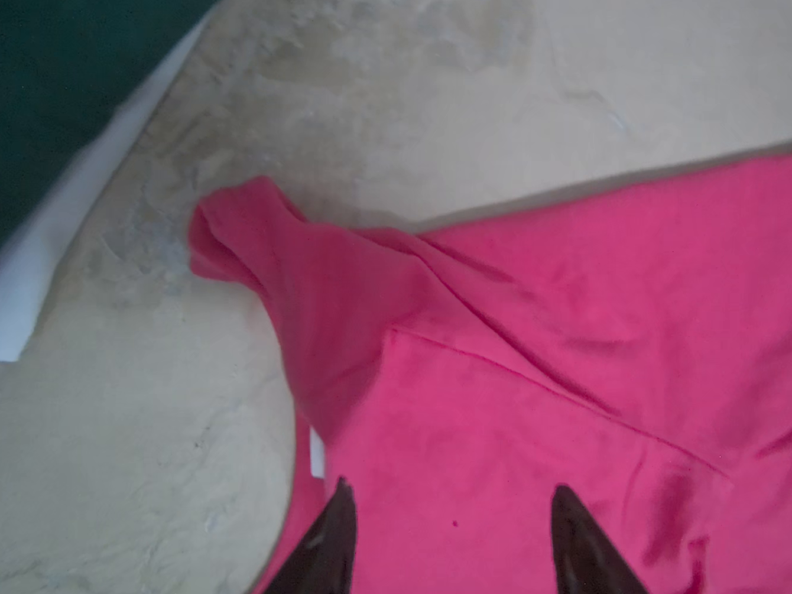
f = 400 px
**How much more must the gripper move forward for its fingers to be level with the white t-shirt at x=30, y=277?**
3.0 inches

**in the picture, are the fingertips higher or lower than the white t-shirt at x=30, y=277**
lower

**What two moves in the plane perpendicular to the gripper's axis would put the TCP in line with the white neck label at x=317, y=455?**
left: 2.4 inches, down: 2.3 inches

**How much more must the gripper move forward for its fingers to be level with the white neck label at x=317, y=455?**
2.5 inches

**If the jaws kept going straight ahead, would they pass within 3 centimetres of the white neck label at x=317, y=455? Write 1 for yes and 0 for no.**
0

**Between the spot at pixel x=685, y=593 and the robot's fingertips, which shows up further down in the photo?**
the spot at pixel x=685, y=593

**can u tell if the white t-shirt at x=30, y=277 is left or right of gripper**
left

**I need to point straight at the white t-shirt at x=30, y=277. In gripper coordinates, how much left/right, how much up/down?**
left: 6.3 inches, up: 0.8 inches

